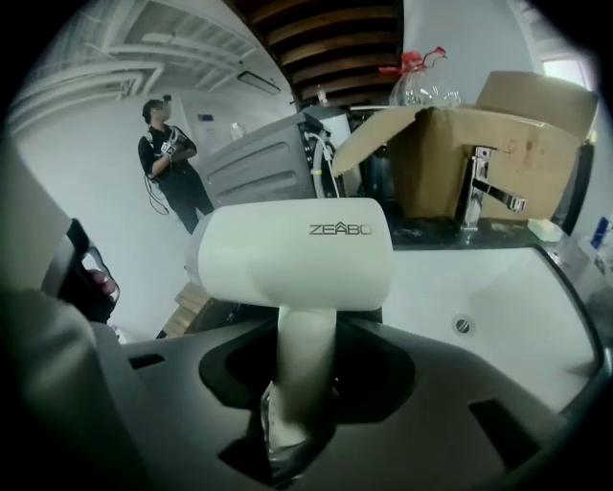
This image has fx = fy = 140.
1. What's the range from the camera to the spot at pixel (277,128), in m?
0.364 metres.
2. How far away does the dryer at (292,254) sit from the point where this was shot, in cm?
7.3 centimetres.
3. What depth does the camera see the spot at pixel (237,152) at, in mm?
442 millimetres.
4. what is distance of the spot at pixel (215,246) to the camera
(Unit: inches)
3.0 inches.
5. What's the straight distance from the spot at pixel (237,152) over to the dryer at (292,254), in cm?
55.7 centimetres.
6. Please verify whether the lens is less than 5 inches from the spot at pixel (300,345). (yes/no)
Yes.
